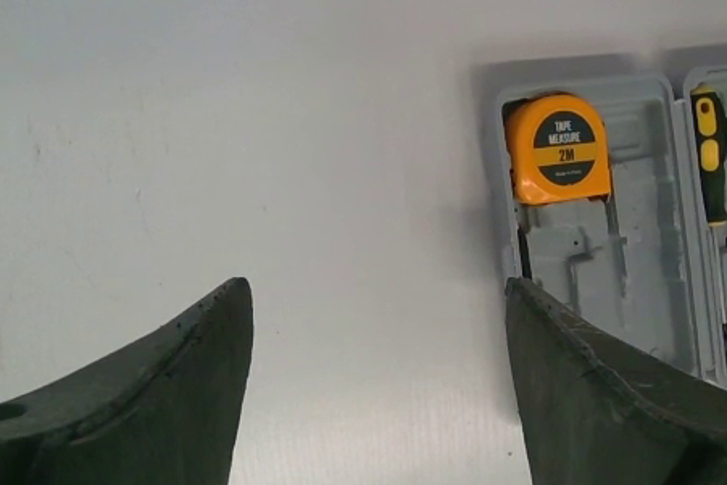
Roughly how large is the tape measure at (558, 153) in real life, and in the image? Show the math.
Real span ≈ 5.8 cm
Edge pixels: (550, 95), (565, 200)
Apparent span = √((565 - 550)² + (200 - 95)²) = 106 px
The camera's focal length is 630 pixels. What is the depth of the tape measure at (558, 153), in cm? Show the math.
Depth = focal length × real span / apparent span = 630 × 5.8 / 106 = 34.5 cm
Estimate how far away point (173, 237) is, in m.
0.302
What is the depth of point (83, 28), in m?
0.288
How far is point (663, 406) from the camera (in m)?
0.074
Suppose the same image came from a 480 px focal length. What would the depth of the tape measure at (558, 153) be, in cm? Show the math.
Depth = focal length × real span / apparent span = 480 × 5.8 / 106 = 26.3 cm
